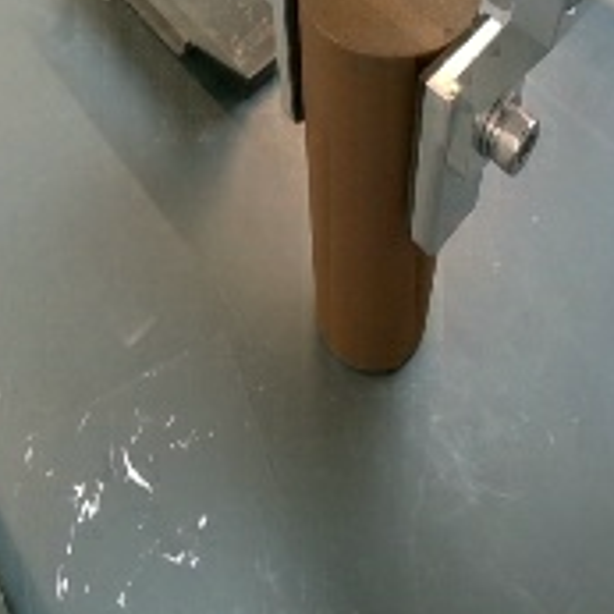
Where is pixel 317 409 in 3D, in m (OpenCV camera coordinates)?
(0.004, 0.026, 0.189)

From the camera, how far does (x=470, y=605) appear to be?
0.164 m

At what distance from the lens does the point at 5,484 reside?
182 mm

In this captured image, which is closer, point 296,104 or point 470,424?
point 296,104

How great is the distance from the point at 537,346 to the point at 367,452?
0.069m

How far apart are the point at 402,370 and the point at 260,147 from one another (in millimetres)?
95

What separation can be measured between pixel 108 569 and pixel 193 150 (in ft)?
0.409

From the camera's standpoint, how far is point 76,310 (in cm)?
20.6

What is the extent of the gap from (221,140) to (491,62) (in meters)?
0.150

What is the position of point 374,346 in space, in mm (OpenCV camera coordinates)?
(22, 9, 182)

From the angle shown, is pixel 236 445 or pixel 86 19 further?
pixel 86 19

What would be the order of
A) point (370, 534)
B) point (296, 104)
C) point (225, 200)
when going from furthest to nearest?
point (225, 200) > point (370, 534) > point (296, 104)

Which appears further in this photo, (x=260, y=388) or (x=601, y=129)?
(x=601, y=129)

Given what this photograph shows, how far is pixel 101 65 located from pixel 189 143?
0.058 m

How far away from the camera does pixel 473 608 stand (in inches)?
6.44

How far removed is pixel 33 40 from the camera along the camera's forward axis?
0.262m

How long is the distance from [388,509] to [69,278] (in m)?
0.131

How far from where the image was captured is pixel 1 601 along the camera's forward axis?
6.33 inches

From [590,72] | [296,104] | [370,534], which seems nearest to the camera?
[296,104]

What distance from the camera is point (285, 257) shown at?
213 millimetres

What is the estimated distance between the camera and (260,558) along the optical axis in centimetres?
17.1

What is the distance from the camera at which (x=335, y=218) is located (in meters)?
0.151

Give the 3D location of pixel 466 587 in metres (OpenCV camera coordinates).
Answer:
(0.048, 0.063, 0.166)
